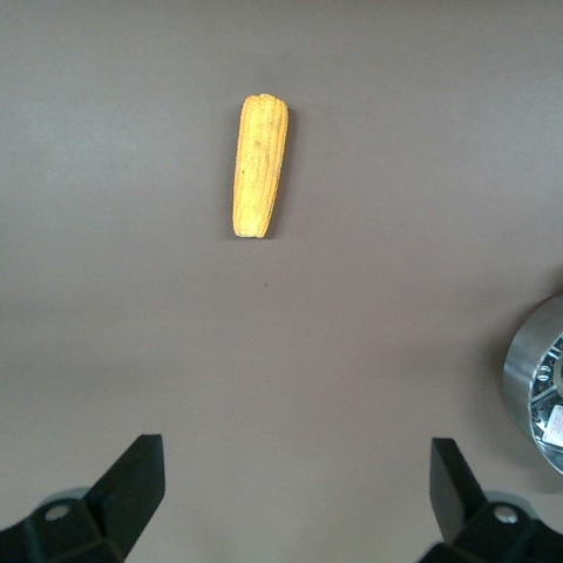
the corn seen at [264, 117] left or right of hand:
left
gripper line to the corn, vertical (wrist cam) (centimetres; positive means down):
-19.7
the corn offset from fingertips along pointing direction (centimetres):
34.2
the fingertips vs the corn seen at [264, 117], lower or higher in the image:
lower
